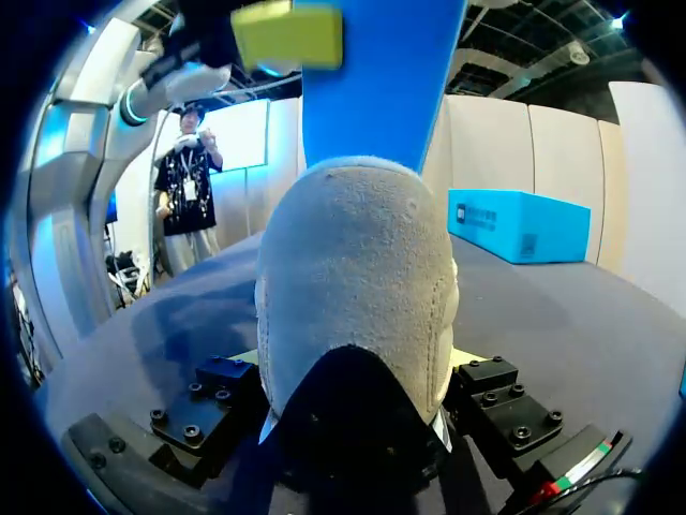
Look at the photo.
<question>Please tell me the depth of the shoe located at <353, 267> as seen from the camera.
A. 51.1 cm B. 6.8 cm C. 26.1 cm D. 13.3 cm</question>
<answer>B.</answer>
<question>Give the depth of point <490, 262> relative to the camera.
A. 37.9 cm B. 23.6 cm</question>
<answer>A.</answer>
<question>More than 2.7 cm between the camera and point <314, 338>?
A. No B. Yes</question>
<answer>B.</answer>
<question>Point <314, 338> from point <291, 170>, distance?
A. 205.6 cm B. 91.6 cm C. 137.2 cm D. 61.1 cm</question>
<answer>A.</answer>
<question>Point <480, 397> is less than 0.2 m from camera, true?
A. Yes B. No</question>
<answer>A.</answer>
